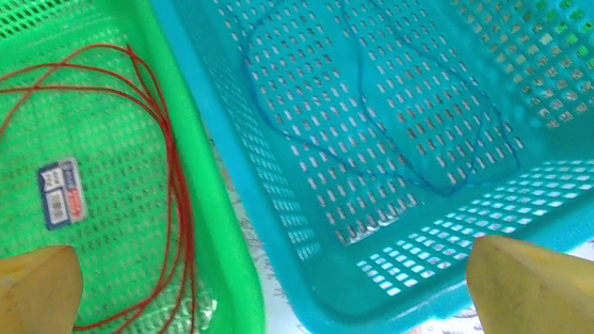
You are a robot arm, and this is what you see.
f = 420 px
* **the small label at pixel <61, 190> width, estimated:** 3.4 centimeters.
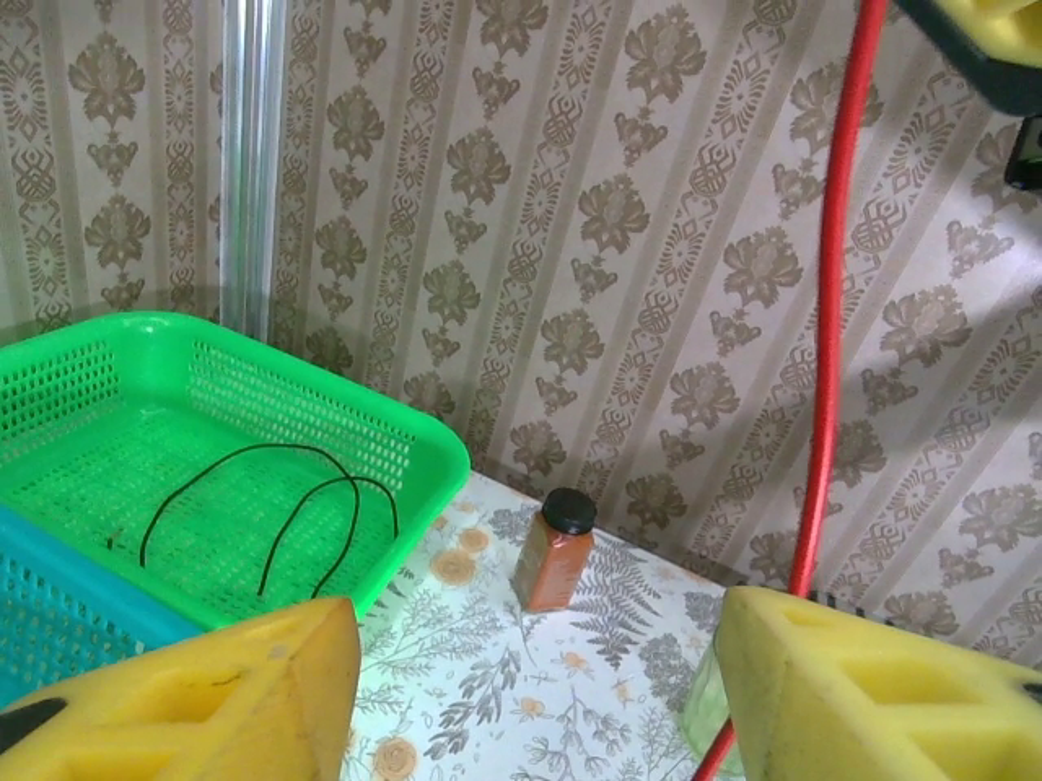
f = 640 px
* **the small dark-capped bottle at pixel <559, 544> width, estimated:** 5.0 centimeters.
